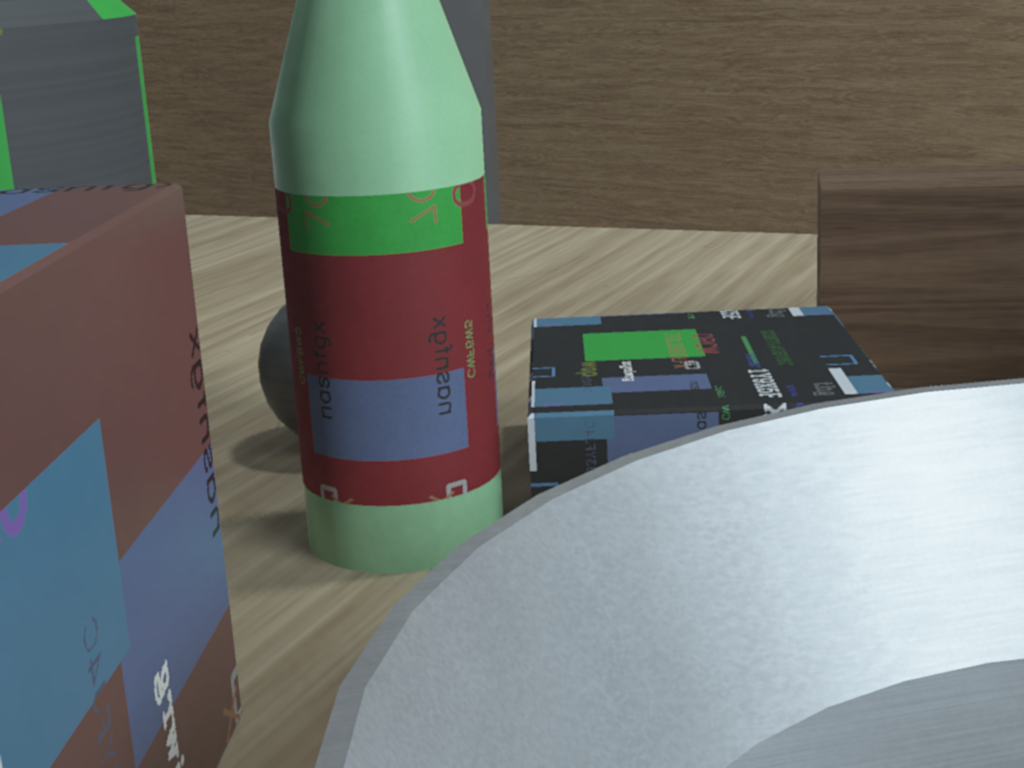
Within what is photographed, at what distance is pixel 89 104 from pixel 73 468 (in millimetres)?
98

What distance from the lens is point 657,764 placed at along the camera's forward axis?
0.698ft

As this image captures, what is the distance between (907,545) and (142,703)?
0.129m

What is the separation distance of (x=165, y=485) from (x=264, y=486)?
0.149 meters

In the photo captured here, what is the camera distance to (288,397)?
0.369 m

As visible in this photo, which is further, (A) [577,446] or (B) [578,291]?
(B) [578,291]

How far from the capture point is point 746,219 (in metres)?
3.850

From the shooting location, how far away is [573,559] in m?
0.217

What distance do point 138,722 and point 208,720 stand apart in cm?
3.4

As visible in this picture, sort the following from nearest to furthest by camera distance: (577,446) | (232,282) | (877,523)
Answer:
(877,523) → (577,446) → (232,282)

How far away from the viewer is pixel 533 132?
4208mm

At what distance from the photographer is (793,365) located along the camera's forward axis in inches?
13.22

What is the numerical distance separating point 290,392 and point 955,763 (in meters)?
0.199

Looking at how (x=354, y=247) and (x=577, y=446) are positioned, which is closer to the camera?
(x=354, y=247)

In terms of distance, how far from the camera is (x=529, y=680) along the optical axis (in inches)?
7.83

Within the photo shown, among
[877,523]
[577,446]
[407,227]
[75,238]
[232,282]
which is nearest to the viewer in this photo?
[75,238]

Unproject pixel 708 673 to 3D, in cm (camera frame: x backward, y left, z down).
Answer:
(-22.7, -3.0, 4.5)

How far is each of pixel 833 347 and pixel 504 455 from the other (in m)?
0.087

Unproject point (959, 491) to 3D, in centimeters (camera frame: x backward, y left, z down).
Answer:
(-25.7, -7.8, 1.9)

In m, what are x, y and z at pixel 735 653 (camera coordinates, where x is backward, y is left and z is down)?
(-0.232, -0.035, 0.042)

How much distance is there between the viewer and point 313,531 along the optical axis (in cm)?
31.8

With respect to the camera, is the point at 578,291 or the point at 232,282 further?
the point at 232,282

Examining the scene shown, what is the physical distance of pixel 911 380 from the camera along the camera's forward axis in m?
0.412
